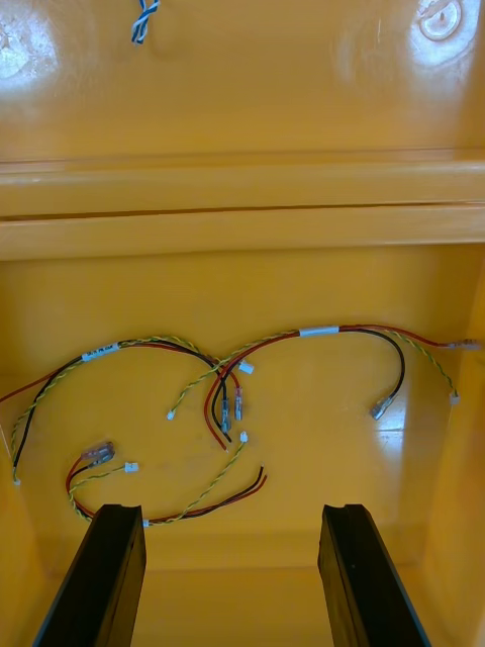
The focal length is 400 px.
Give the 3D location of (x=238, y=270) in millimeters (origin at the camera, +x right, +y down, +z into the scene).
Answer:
(3, -30, 224)

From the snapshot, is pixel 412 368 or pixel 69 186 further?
pixel 412 368

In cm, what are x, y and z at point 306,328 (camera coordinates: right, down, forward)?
(4.3, 0.3, 23.8)

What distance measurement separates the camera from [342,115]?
19.5 centimetres

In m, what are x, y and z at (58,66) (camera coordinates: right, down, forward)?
(-0.082, -0.120, 0.184)

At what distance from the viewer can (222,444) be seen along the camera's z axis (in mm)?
269

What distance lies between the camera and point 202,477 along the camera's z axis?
11.03 inches

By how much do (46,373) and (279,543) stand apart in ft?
0.705

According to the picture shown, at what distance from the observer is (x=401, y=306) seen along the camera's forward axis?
9.24 inches

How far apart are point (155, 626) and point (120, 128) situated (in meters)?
0.326

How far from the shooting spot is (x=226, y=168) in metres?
0.146

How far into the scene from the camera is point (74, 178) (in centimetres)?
14.7

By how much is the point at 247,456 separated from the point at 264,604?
0.406 ft

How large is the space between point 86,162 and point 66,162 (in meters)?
0.010

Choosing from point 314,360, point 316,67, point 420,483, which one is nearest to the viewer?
point 316,67

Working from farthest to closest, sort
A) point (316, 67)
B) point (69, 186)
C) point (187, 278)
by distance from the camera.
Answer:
point (187, 278)
point (316, 67)
point (69, 186)

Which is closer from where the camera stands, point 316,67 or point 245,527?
point 316,67

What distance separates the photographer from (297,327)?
23.8cm

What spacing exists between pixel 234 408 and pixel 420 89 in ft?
0.665

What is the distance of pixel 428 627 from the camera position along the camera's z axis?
11.04 inches

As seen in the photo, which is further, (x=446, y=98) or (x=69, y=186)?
(x=446, y=98)

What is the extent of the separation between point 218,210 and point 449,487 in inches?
9.88

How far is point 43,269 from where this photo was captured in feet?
0.728
